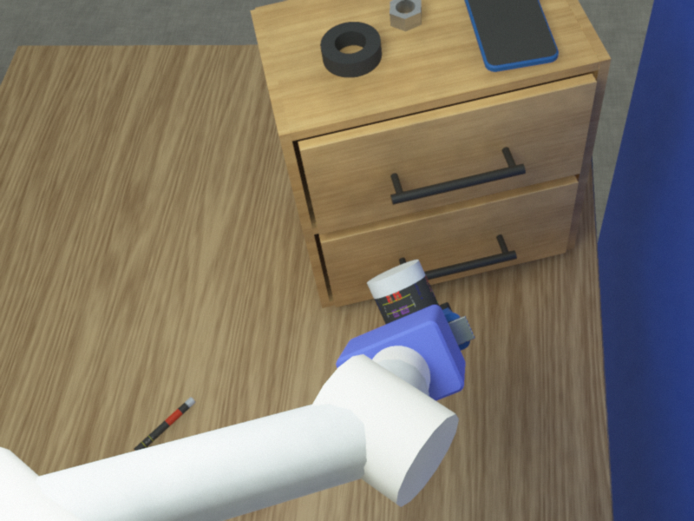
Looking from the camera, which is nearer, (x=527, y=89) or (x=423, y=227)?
(x=527, y=89)

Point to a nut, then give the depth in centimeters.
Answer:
[407,18], 88.8 centimeters

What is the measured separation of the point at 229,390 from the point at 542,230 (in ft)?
1.393

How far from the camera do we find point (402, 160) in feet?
2.913

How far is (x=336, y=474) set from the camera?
0.488 m

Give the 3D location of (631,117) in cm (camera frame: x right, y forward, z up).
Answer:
(46.1, 141.3, 23.1)

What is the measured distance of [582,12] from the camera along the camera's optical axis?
0.889 m

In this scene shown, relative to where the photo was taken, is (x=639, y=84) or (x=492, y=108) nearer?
(x=492, y=108)

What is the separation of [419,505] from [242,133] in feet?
2.012

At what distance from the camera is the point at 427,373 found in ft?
1.999

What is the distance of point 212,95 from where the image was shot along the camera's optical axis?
4.397 feet

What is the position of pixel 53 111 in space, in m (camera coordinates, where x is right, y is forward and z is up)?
(-0.458, 1.358, 0.232)

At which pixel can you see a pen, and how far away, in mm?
[165,425], 1030 mm

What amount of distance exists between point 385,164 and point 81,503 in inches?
20.95

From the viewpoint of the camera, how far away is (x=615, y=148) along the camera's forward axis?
6.564 feet

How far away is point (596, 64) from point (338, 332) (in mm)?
445

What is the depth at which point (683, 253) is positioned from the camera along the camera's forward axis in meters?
1.027

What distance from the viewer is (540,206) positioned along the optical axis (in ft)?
3.300
